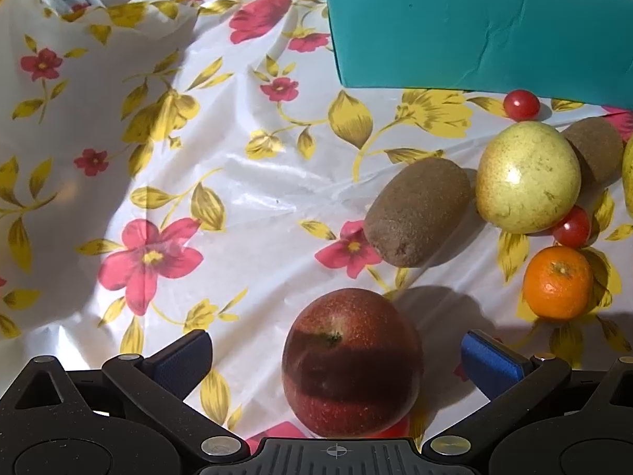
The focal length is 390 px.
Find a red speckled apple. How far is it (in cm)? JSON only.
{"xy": [353, 361], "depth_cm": 14.6}
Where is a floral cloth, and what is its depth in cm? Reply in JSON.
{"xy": [153, 168], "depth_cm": 27.7}
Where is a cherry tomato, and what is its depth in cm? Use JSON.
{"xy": [520, 104], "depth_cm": 24.1}
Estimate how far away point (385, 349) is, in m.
0.148
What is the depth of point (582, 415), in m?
0.062
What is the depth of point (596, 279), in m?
0.201
